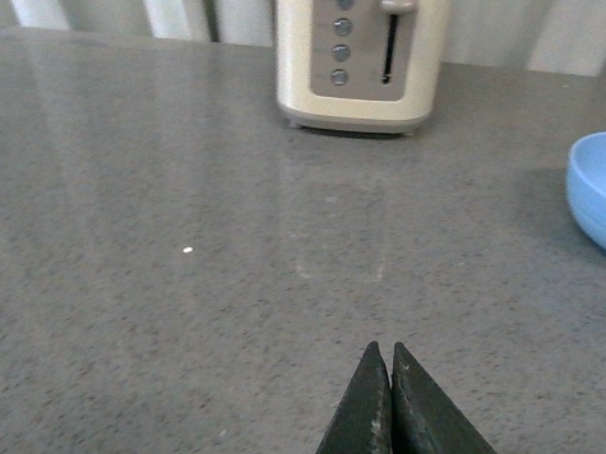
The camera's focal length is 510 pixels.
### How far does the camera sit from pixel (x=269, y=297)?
339 mm

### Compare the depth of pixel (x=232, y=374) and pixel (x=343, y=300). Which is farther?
pixel (x=343, y=300)

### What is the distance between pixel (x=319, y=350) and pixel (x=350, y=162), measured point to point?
252 mm

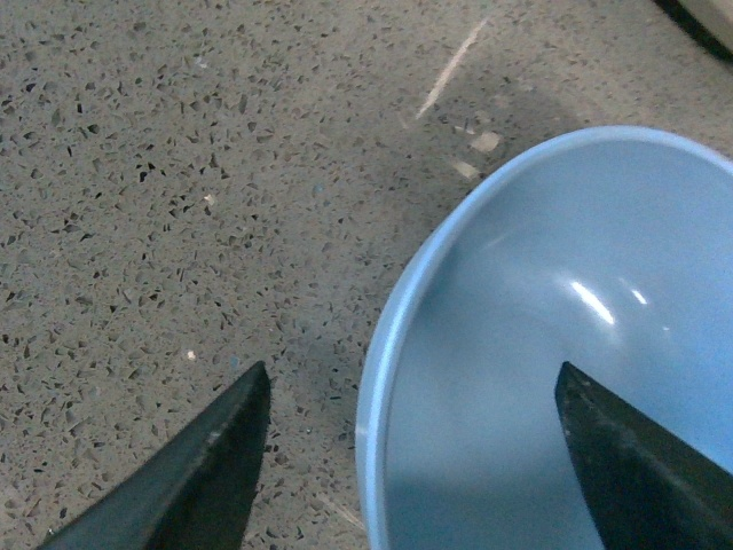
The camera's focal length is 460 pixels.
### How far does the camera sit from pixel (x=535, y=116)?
159 mm

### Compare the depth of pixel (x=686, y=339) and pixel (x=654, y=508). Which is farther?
pixel (x=686, y=339)

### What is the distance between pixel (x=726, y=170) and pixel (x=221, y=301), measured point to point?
130 mm

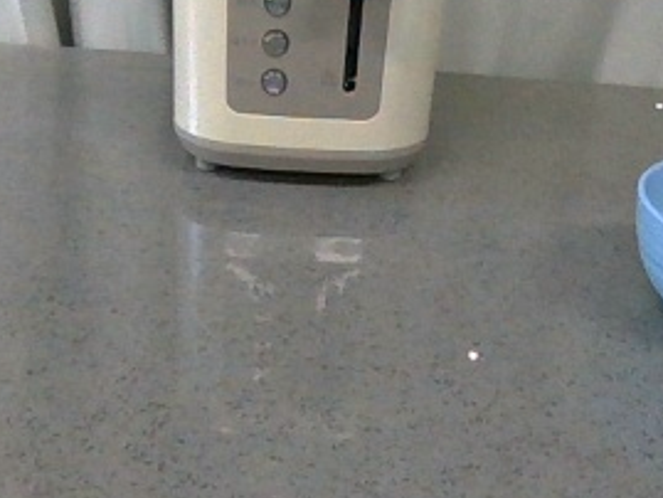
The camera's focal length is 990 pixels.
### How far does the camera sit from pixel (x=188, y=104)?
574 mm

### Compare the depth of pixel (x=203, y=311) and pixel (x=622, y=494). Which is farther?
pixel (x=203, y=311)

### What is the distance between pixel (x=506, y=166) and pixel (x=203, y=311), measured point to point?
272 mm

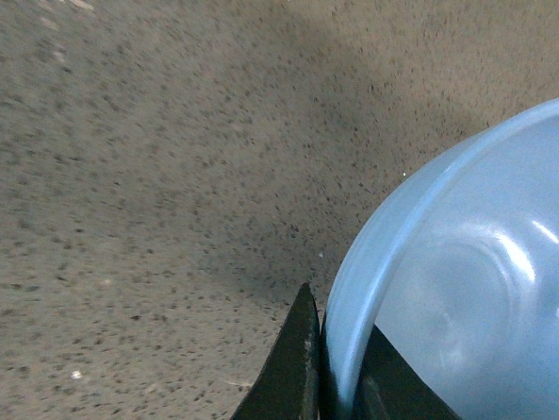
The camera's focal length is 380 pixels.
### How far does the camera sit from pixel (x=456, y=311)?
144 mm

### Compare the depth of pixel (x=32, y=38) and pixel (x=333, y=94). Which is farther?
pixel (x=333, y=94)

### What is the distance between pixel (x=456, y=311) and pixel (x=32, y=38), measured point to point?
201 mm

